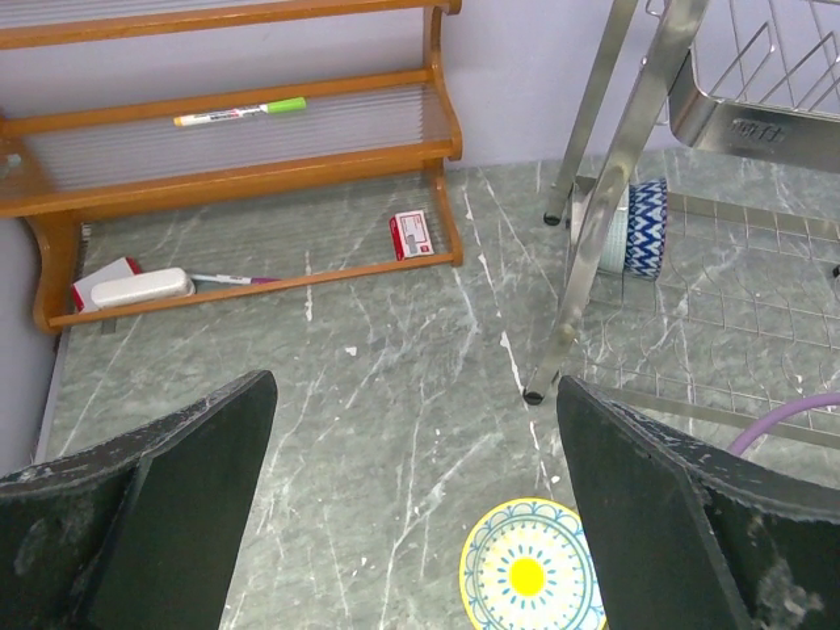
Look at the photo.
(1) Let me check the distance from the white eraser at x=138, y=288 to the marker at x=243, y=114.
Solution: 23.0 cm.
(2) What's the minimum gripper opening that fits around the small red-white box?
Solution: 4.6 cm.
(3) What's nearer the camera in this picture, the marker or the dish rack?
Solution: The dish rack.
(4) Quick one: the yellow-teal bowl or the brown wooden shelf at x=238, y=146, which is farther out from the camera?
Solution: The brown wooden shelf.
